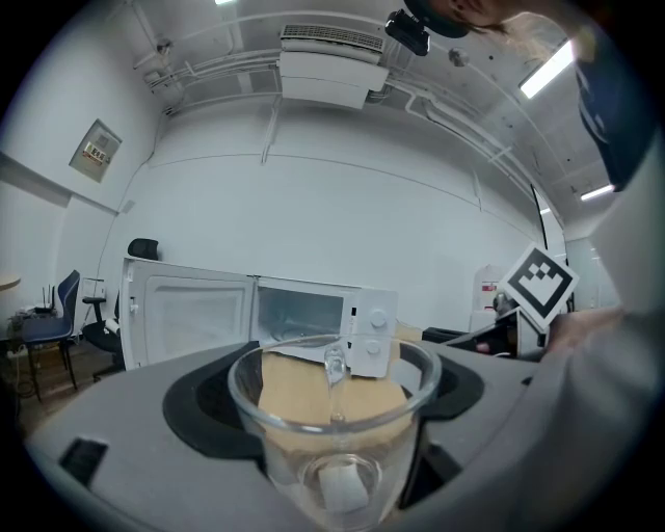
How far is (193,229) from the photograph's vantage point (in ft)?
3.742

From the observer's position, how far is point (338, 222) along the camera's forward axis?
1319 mm

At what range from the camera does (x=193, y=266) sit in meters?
1.110

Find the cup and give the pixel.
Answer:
(333, 426)

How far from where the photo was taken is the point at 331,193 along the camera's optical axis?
1342 millimetres

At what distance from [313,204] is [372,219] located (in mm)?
546

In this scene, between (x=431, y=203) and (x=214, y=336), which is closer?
(x=214, y=336)

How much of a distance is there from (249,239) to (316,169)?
891mm

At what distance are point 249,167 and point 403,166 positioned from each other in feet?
5.298

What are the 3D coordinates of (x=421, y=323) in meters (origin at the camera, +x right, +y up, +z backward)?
(0.848, -0.544, -1.326)

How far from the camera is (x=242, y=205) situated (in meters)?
1.230

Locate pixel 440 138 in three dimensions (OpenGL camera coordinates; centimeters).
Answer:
(158.7, 188.4, -164.8)

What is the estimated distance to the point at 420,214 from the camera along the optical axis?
143.6cm

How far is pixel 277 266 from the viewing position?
1.219 meters

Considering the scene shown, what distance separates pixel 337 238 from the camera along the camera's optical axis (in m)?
1.303

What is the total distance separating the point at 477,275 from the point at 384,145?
184.0 cm

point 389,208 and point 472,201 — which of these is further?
point 472,201

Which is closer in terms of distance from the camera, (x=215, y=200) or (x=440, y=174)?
(x=215, y=200)
